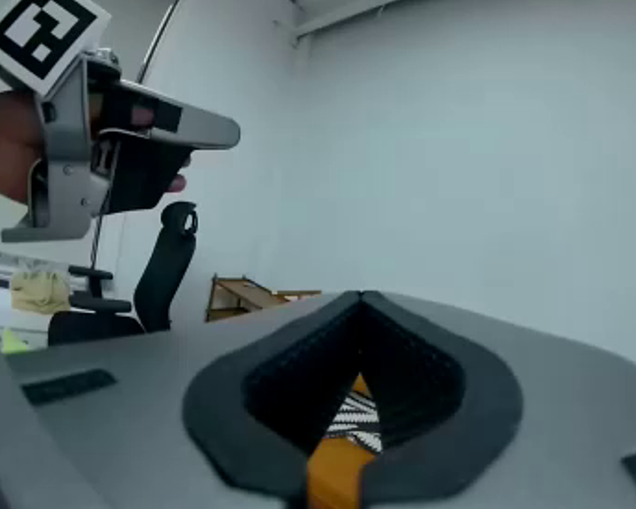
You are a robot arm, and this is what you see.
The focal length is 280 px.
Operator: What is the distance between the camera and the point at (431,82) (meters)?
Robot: 1.242 meters
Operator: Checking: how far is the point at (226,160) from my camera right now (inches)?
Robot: 71.9 inches
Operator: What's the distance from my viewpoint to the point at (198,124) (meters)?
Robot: 0.191 meters
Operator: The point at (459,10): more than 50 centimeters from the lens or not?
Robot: yes
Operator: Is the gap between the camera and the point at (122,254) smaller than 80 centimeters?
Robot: no
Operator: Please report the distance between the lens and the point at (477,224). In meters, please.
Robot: 1.122 meters
